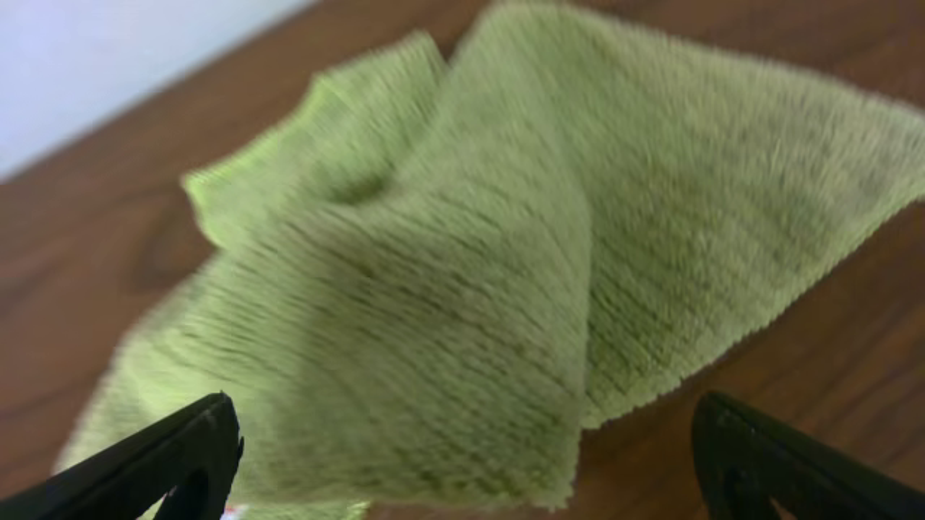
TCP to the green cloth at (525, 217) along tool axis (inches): 1.5
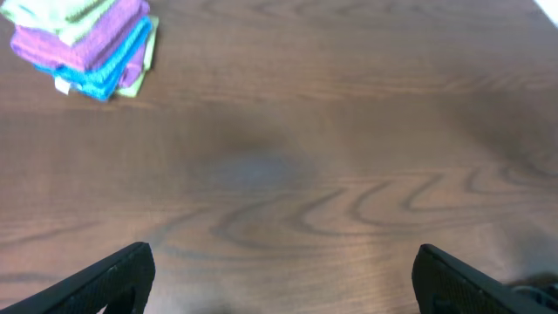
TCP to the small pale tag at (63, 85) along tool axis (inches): 12.5
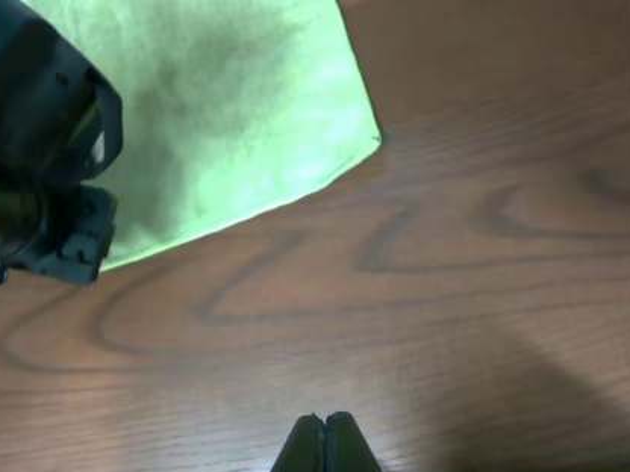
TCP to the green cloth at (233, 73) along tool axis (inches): 14.9
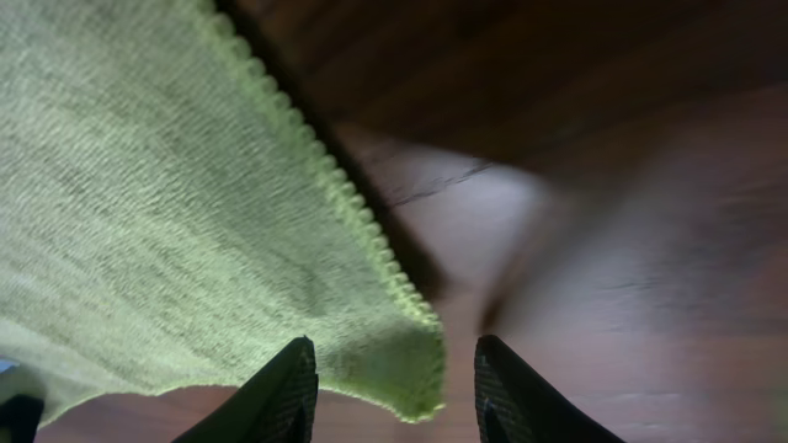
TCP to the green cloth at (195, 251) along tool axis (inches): 0.4
